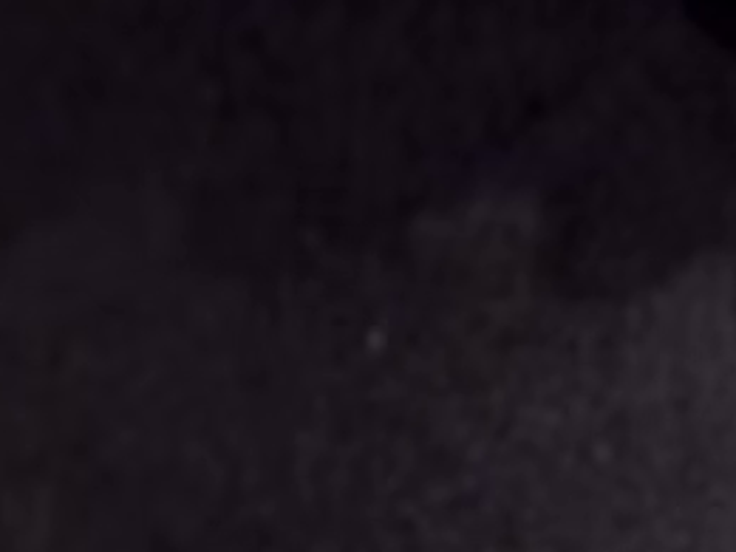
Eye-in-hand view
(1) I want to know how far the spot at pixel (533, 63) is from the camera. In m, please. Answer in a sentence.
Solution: From where the picture was taken, the spot at pixel (533, 63) is about 0.095 meters away.
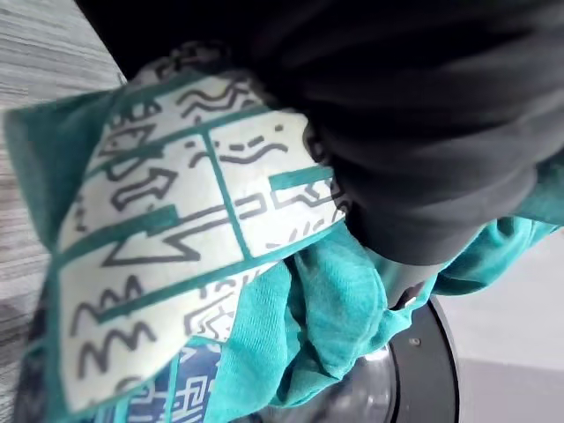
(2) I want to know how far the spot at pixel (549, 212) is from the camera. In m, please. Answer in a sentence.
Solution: From where the picture was taken, the spot at pixel (549, 212) is about 0.079 meters away.
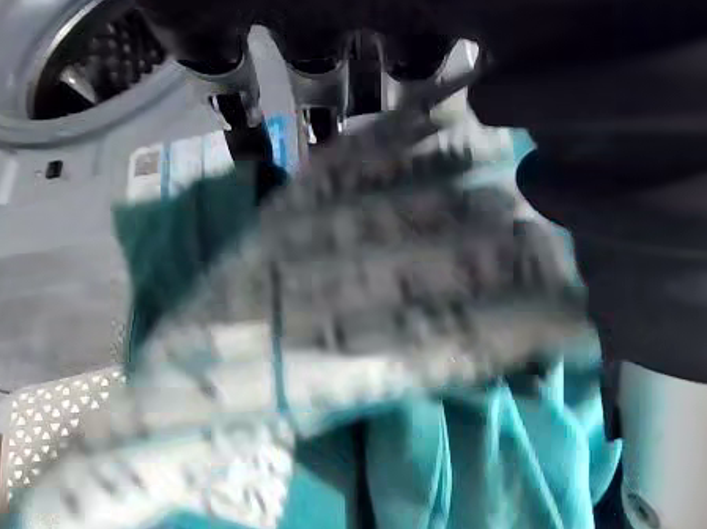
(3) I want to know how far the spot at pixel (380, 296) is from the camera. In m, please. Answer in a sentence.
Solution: From where the picture was taken, the spot at pixel (380, 296) is about 0.103 meters away.
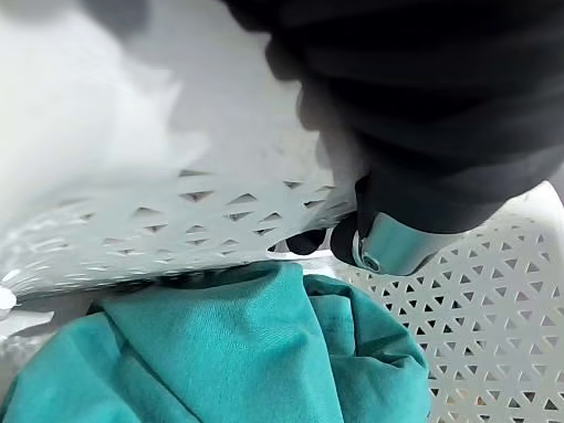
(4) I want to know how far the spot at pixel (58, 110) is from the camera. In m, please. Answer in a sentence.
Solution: From where the picture was taken, the spot at pixel (58, 110) is about 0.044 meters away.
